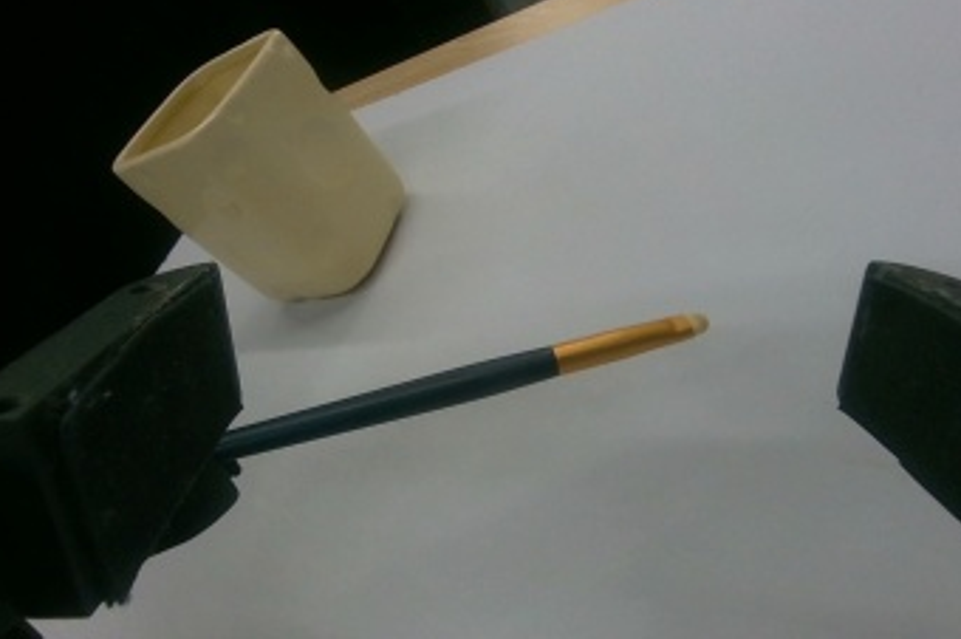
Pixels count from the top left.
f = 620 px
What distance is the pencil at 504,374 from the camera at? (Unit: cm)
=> 13.1 centimetres
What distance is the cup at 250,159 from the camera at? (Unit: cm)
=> 26.1 centimetres
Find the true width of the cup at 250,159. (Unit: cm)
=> 9.8 centimetres
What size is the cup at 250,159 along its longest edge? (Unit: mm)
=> 141 millimetres
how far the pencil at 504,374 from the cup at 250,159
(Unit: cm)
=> 18.4 centimetres
